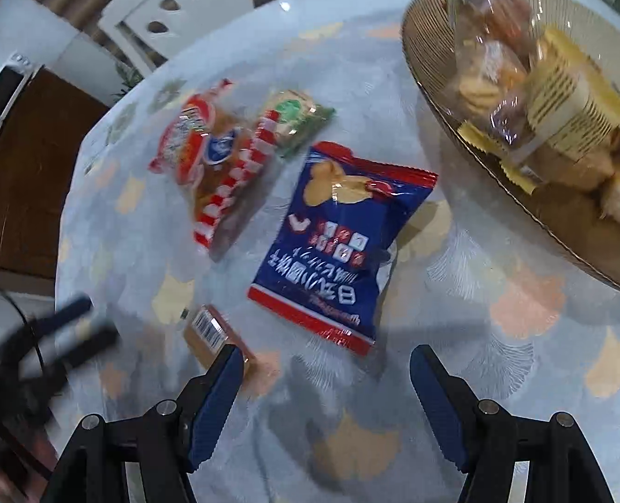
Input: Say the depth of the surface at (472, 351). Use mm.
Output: 136 mm
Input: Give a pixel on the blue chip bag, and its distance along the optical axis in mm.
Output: (344, 244), 153 mm
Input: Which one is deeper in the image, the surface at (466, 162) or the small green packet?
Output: The small green packet
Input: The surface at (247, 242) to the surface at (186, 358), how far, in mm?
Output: 105 mm
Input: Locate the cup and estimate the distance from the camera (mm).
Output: Not in this picture
